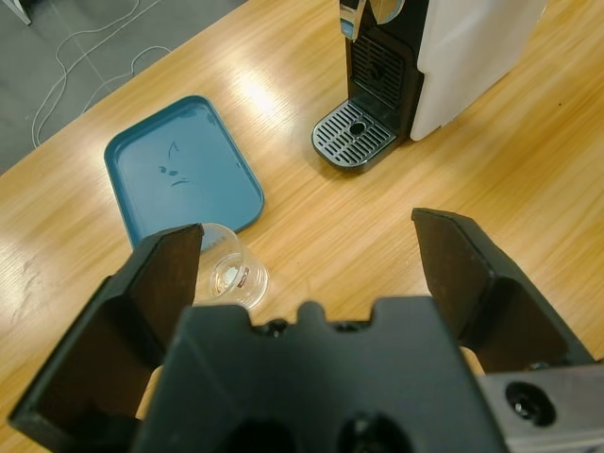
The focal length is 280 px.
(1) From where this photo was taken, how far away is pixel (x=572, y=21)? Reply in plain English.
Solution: 368 mm from the camera.
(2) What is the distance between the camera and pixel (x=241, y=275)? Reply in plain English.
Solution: I'd say 235 mm.
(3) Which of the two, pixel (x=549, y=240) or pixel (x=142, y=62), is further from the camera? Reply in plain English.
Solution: I think pixel (x=142, y=62).
